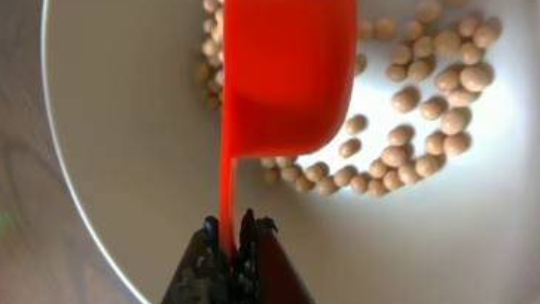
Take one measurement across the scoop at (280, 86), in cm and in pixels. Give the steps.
Real size ≈ 2.7 cm
Edges: (223, 85), (350, 88)
Size in pixels = √((350 - 223)² + (88 - 85)²) = 127 px
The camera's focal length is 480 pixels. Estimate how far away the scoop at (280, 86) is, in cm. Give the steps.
Depth = focal length · real size / size in pixels = 480 · 2.7 / 127 = 10.2 cm
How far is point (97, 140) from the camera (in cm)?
18.2
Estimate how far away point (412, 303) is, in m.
0.12
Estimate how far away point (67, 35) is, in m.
0.18
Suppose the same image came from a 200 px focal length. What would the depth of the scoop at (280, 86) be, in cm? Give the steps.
Depth = focal length · real size / size in pixels = 200 · 2.7 / 127 = 4.3 cm
